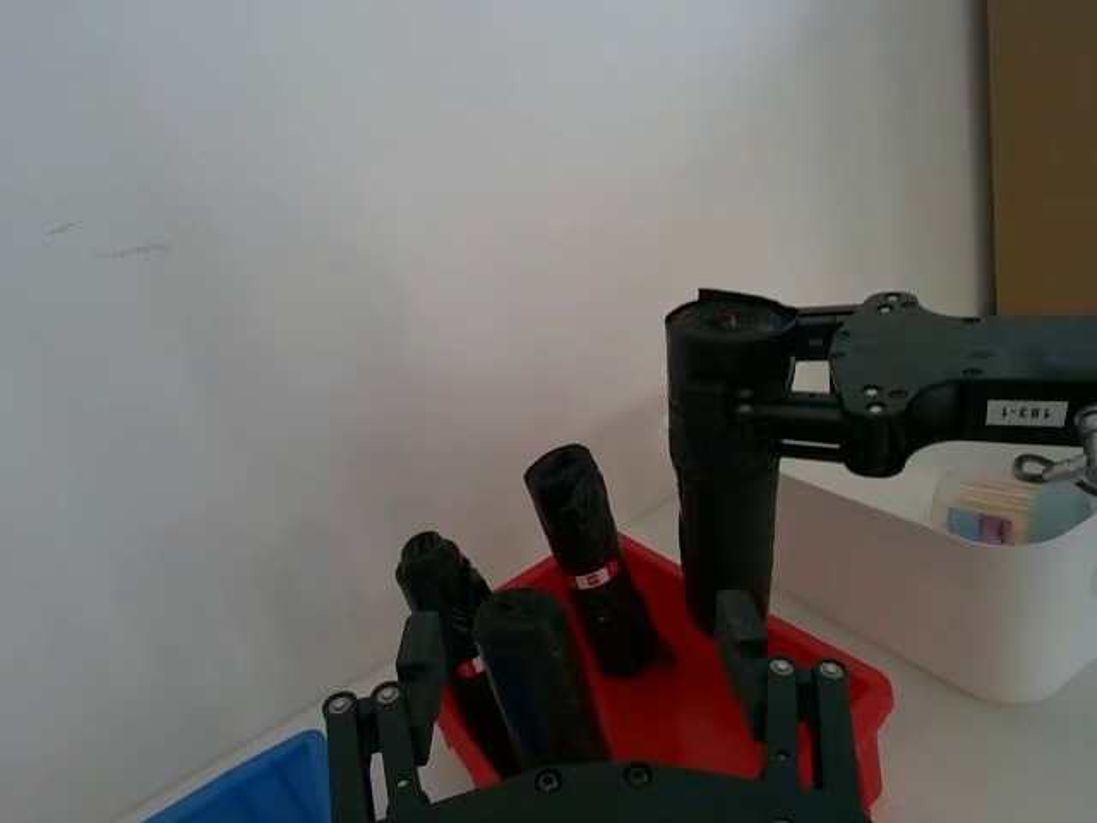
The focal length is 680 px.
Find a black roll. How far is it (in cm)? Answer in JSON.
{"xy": [566, 484], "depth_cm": 39.3}
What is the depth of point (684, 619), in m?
0.433
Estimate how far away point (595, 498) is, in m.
0.403
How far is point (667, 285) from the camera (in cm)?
61.1
